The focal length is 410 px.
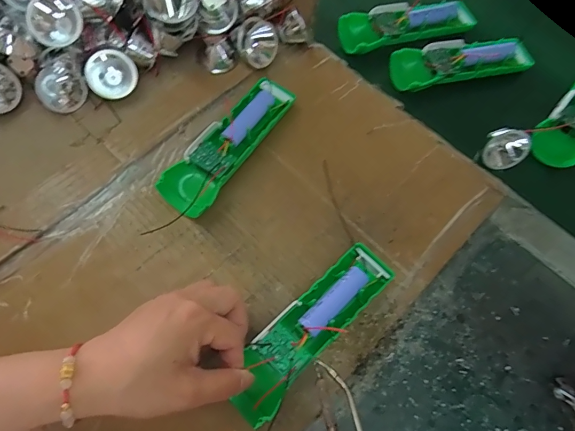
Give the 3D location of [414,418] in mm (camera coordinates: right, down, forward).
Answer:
(99, 158, 318)

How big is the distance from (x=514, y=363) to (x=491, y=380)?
24 millimetres

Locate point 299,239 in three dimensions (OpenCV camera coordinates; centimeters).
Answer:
(1.0, 2.1, 36.4)

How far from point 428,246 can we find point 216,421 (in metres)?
0.23

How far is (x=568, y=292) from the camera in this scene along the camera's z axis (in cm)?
35.2

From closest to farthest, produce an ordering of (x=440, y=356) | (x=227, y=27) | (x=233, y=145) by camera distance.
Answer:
(x=440, y=356) → (x=233, y=145) → (x=227, y=27)

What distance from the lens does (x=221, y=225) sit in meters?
0.37

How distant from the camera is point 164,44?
1.290 ft

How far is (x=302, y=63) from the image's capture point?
17.03 inches

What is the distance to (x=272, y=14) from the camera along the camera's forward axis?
16.31 inches

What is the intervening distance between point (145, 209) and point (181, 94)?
125mm

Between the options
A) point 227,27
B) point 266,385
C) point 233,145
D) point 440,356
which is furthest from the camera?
point 227,27

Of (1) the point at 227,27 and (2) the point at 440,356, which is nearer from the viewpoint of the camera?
(2) the point at 440,356

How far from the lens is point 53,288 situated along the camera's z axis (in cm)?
33.6

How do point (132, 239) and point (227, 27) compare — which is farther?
point (227, 27)

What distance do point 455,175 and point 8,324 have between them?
405 mm

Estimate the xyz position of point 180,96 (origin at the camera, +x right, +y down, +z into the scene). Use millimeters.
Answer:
(-107, -119, 409)

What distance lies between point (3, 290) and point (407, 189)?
1.172ft

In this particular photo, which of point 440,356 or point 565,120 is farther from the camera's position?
point 565,120

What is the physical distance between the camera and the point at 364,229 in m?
0.37

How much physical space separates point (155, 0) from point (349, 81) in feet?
0.66

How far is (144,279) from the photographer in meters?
0.35

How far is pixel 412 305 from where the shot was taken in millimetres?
347
